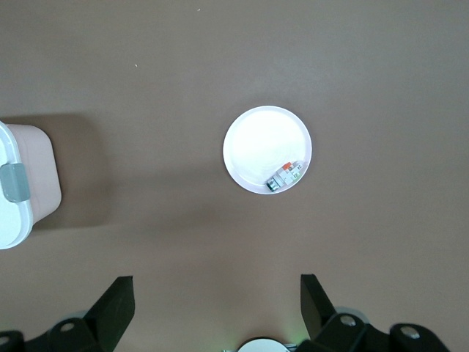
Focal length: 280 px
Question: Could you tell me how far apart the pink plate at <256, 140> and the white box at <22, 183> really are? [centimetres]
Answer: I'd say 44 centimetres.

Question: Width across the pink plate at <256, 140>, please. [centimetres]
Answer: 19 centimetres, roughly.

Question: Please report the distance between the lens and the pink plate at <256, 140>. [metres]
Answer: 0.60 metres, roughly.

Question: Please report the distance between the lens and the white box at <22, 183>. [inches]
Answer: Maybe 19 inches.

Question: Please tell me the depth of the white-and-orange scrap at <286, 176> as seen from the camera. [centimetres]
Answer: I'd estimate 58 centimetres.

